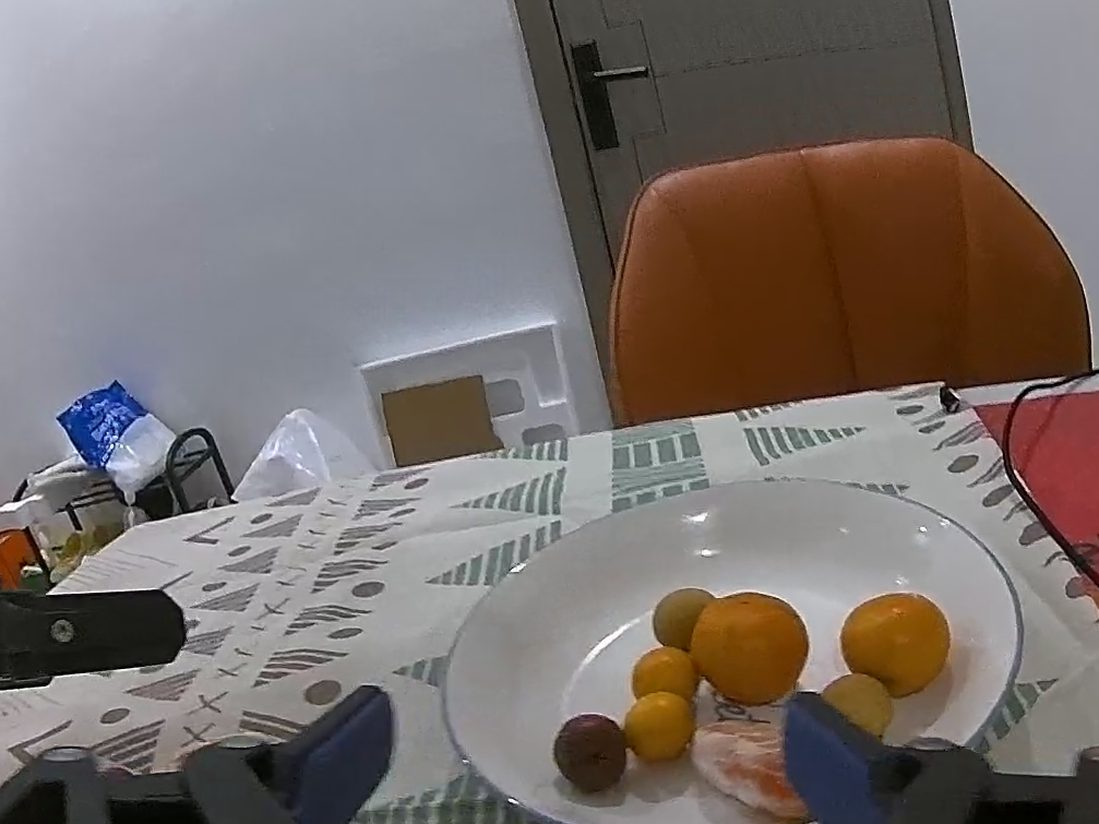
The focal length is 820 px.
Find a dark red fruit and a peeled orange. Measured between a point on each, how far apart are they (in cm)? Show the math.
Dark red fruit: pixel (589, 750), depth ~ 26.0 cm
Peeled orange: pixel (742, 761), depth ~ 23.3 cm
Difference in the image plane ~ 4.6 cm
Depth difference = 26.0 - 23.3 = 2.7 cm
Distance = sqrt(difference in the image plane**2 + depth difference**2) = sqrt(4.6**2 + 2.7**2) = 5.3 cm
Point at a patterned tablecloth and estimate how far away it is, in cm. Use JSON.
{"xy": [300, 595], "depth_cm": 45.0}
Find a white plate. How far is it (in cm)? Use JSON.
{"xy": [944, 540], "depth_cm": 29.8}
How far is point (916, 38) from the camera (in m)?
1.394
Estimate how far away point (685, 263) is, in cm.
73.2
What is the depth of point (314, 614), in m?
0.421
